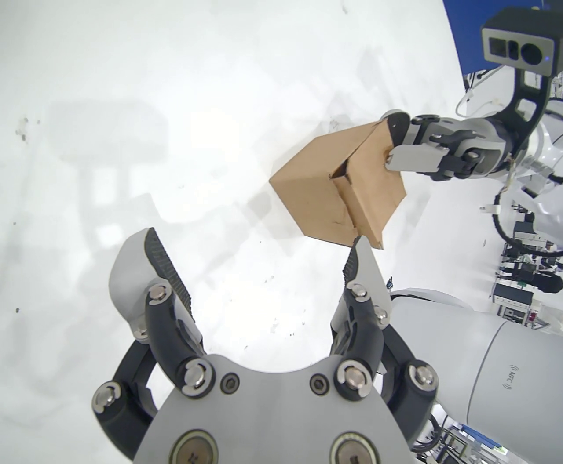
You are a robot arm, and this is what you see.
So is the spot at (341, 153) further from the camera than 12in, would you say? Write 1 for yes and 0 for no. 0
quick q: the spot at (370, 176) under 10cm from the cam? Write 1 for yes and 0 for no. 0
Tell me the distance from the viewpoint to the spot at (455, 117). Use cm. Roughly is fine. 42cm
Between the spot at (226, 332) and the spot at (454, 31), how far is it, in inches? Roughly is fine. 43in
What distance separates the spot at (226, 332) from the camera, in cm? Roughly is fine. 22cm
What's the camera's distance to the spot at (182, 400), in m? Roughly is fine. 0.05m
